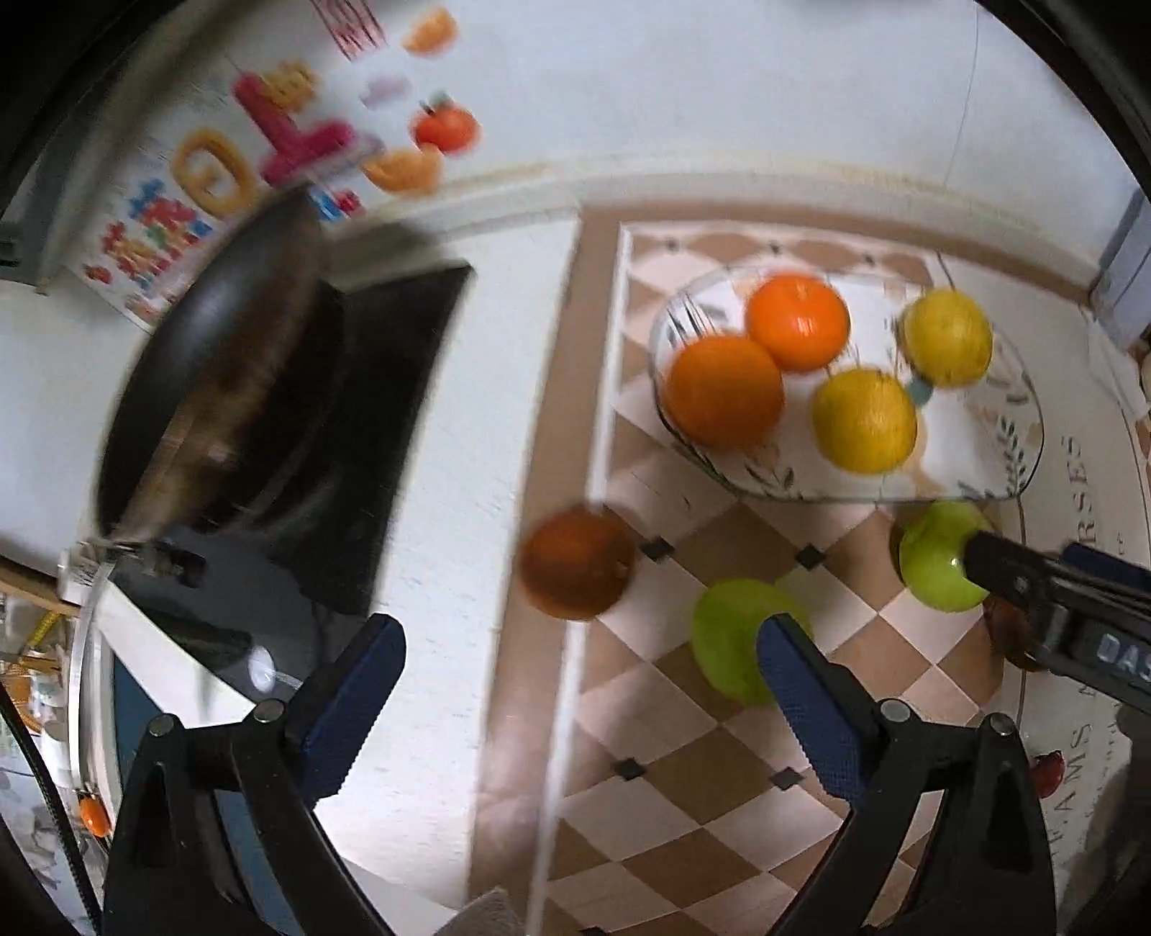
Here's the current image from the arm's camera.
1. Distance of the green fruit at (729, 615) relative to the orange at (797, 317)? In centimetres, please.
It's about 15.0 cm.
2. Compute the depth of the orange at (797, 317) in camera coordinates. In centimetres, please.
19.3 cm or so.
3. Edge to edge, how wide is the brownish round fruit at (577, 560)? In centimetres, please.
Something like 5.0 cm.
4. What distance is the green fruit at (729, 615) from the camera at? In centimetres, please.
I'd say 16.8 cm.
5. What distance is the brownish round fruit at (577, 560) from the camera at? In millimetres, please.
Roughly 187 mm.
